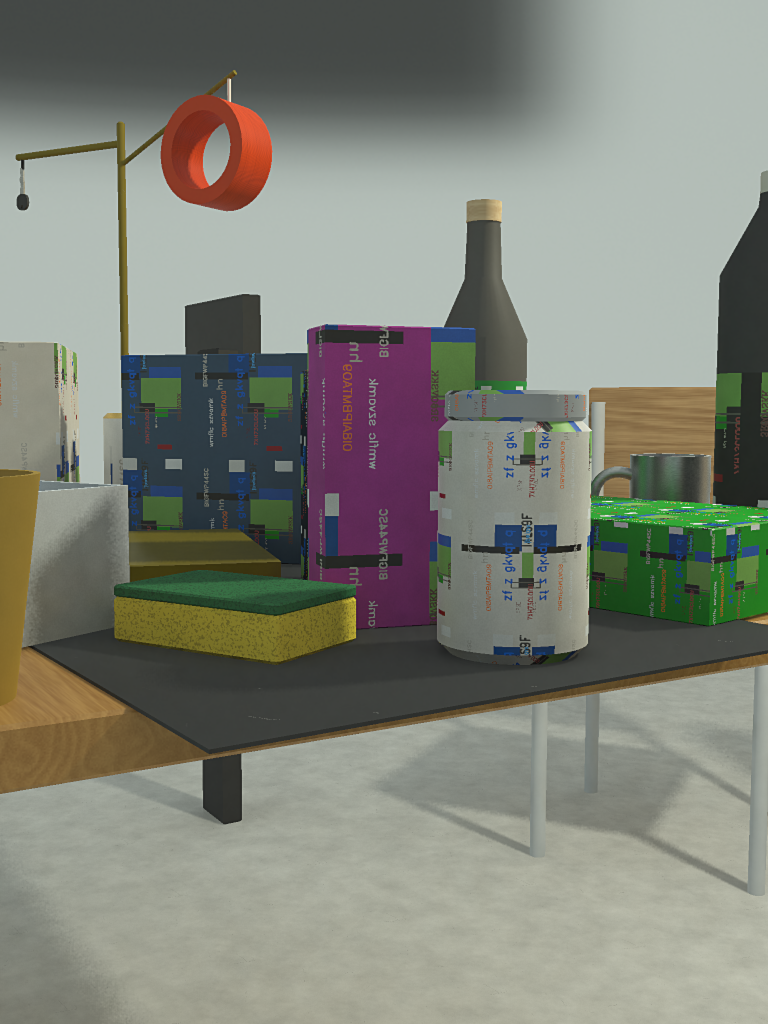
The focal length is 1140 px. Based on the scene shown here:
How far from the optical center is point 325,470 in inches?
24.82

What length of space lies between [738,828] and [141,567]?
179.9cm

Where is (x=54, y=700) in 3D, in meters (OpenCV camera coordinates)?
(-0.143, 0.082, 0.494)

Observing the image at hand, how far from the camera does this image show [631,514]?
73.9 cm

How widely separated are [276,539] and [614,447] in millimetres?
1522

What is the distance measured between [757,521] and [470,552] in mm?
234

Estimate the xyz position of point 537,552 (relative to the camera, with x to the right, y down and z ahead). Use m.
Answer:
(0.074, 0.019, 0.547)

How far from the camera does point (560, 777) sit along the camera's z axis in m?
2.494

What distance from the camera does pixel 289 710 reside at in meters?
0.472

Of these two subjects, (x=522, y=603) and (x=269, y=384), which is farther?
(x=269, y=384)

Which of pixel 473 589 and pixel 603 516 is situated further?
pixel 603 516

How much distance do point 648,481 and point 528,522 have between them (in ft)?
1.455

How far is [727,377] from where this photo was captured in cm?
88.5

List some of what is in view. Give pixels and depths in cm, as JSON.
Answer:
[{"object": "box", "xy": [380, 461], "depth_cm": 64.0}, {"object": "sponge", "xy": [236, 615], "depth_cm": 56.4}]

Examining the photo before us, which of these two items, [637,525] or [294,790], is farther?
[294,790]

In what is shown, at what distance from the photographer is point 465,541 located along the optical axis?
1.824ft

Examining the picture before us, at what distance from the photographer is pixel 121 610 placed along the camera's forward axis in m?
0.605

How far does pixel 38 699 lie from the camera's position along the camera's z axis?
1.626 feet
